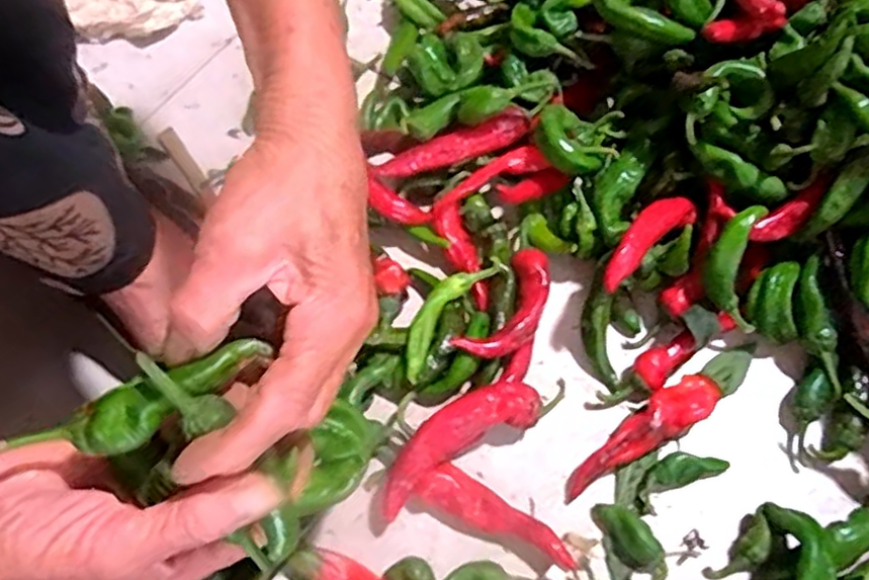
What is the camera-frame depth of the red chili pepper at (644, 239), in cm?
44.0
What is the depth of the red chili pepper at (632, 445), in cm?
42.6
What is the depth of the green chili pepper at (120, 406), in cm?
25.9
